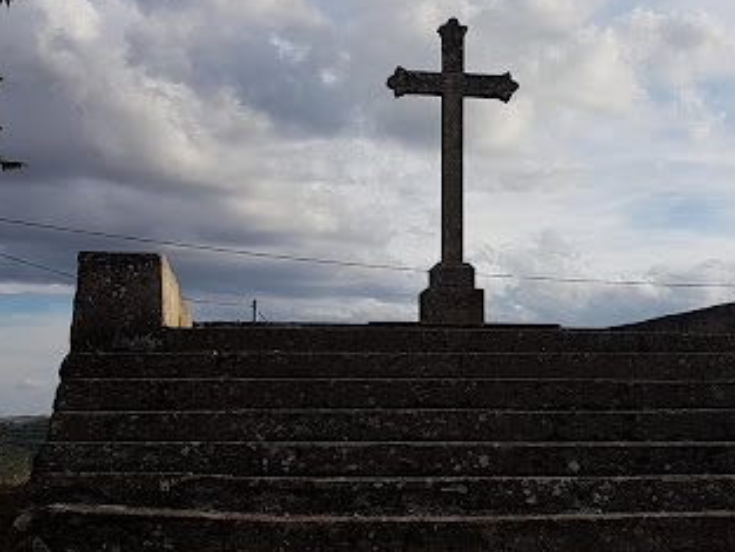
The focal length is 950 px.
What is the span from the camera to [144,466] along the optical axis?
6424mm

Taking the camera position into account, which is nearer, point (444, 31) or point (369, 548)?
point (369, 548)

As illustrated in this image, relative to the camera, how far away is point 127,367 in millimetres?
7491

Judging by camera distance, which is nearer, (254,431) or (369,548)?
(369,548)

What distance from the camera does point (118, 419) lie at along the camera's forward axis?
6.74 metres

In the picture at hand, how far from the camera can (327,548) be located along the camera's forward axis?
223 inches

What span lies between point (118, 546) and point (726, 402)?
15.0 ft

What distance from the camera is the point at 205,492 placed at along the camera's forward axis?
6.10 m

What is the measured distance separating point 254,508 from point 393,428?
3.89 feet

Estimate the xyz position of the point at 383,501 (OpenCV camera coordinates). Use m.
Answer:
(0.12, 1.40, 6.04)

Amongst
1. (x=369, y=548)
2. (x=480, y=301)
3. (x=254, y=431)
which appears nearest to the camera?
(x=369, y=548)

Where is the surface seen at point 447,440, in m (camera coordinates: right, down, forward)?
(0.58, 1.16, 6.80)

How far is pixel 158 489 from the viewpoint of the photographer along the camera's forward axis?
6120 millimetres

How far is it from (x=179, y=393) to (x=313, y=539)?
1.89 meters

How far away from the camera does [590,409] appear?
7.23 meters

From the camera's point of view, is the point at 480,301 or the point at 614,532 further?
the point at 480,301

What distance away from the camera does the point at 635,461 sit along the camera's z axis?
21.3 ft

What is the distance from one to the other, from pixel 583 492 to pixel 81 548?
9.91 feet

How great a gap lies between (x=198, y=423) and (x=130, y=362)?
1042 mm

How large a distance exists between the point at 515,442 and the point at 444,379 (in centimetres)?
92

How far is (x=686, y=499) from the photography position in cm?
616

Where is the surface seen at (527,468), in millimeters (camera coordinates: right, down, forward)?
(1089, 1306, 6446)

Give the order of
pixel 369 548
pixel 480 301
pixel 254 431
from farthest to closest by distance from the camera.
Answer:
1. pixel 480 301
2. pixel 254 431
3. pixel 369 548
